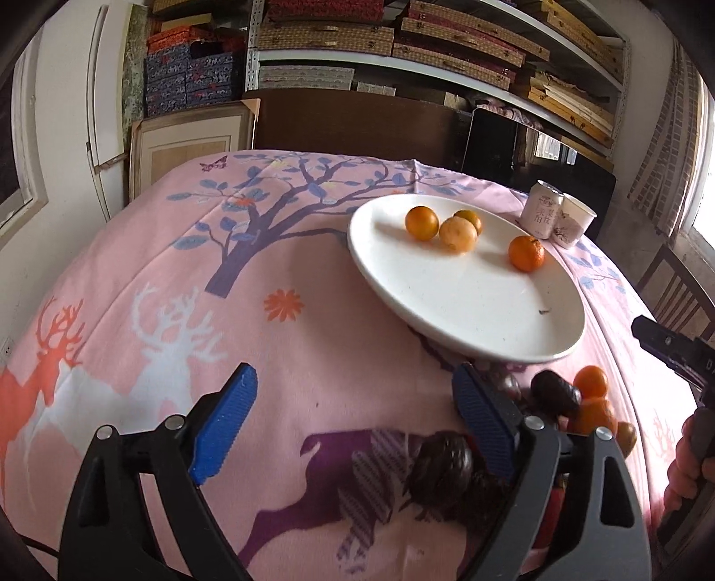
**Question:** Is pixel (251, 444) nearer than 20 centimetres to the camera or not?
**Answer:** yep

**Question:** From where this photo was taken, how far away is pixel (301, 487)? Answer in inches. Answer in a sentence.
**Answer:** Seen from the camera, pixel (301, 487) lies at a depth of 4.6 inches.

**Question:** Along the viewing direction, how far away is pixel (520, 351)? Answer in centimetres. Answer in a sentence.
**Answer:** Pixel (520, 351) sits 19.0 centimetres from the camera.

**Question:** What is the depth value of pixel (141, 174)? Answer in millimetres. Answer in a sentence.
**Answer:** The camera sees pixel (141, 174) at a depth of 890 millimetres.

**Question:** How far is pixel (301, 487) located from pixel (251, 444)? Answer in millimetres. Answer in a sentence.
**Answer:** The Euclidean distance from pixel (301, 487) to pixel (251, 444) measures 37 millimetres.

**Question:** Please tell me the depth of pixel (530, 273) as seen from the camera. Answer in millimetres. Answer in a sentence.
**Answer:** Pixel (530, 273) lies at roughly 281 millimetres from the camera.

